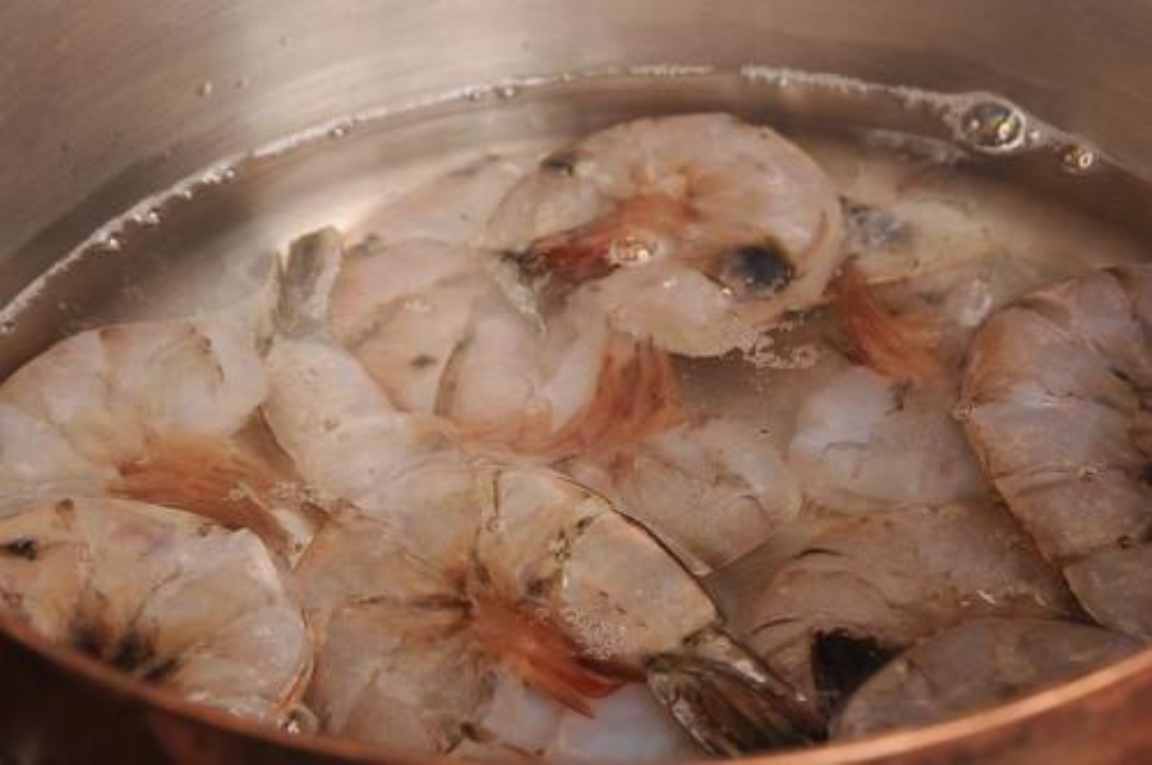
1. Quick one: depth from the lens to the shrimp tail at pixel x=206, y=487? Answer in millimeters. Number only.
418
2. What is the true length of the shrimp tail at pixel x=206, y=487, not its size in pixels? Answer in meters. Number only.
0.028
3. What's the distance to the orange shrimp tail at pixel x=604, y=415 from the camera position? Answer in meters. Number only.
0.422
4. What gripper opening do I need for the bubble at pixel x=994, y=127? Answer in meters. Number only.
0.012
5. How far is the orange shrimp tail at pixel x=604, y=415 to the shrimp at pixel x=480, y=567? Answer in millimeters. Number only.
51
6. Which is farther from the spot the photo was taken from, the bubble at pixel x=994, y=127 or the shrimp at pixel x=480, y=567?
bubble
